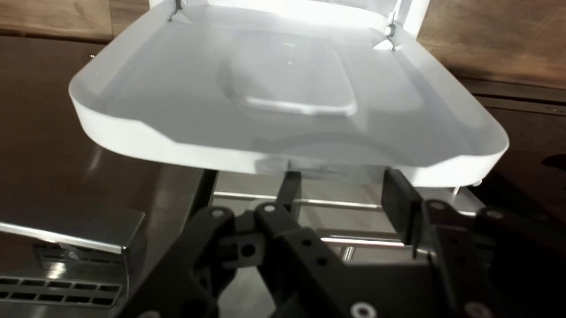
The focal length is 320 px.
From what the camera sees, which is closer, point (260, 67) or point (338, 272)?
point (338, 272)

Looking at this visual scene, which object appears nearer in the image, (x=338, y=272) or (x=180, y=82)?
(x=338, y=272)

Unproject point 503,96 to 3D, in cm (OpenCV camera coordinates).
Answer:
(51.8, -15.2, 76.6)

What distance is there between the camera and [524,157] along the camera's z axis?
0.534m

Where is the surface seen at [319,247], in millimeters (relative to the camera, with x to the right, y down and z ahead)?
(10, 26, 95)

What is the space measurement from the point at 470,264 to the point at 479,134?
16.6 cm

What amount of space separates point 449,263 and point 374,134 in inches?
5.84

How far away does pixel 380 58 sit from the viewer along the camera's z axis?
0.341 meters

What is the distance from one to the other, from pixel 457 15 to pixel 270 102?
0.880 meters

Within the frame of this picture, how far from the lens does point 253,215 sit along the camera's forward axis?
0.129 metres

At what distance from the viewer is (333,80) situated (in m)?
0.285

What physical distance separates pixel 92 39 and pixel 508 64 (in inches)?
47.17

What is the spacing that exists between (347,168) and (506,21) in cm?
100.2

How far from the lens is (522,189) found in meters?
0.457

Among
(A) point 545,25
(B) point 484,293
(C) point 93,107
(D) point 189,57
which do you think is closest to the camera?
(B) point 484,293

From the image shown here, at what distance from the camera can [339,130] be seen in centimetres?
22.8

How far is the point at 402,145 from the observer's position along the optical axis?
0.219m

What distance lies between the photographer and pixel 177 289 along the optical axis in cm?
8.4

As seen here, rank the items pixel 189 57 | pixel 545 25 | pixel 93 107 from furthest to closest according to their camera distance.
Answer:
1. pixel 545 25
2. pixel 189 57
3. pixel 93 107

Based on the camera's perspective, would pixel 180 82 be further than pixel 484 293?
Yes

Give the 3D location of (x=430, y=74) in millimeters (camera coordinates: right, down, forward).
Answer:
(134, -79, 299)

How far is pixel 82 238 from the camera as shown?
19.0 centimetres

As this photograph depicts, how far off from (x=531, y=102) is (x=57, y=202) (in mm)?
939
